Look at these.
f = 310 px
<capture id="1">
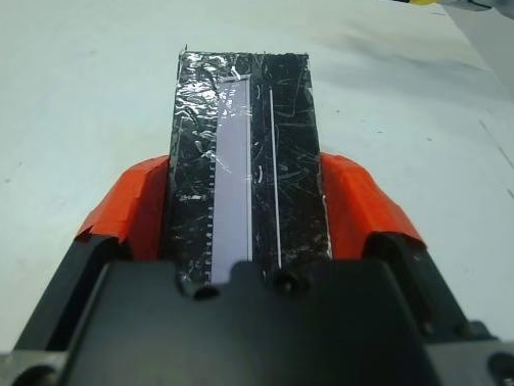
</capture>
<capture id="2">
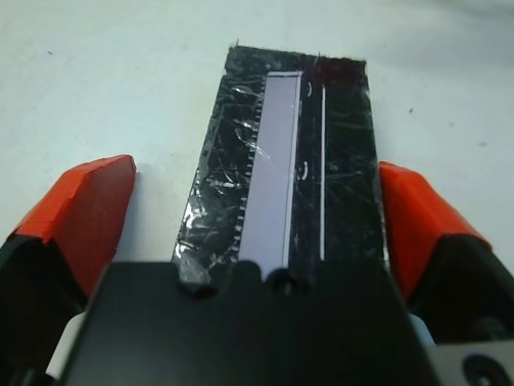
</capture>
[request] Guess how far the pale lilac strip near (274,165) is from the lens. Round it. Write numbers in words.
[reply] nine centimetres
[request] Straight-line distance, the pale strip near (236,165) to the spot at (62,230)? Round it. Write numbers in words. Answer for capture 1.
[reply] eight centimetres
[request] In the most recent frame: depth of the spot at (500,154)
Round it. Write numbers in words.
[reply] thirteen centimetres
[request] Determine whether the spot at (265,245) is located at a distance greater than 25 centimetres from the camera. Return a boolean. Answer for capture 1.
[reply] false
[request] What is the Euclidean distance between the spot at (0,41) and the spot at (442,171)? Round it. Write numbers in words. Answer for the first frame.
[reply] thirty-two centimetres
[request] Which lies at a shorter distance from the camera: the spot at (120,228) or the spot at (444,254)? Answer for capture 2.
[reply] the spot at (444,254)
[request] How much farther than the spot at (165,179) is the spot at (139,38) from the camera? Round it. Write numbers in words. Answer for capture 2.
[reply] four centimetres
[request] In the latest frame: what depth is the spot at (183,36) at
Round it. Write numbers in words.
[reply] sixteen centimetres
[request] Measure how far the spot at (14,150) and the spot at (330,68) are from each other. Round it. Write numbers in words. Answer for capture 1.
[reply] twenty-three centimetres
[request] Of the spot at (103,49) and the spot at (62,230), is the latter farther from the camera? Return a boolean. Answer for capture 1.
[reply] false
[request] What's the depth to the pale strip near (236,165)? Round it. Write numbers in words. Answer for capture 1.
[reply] twelve centimetres
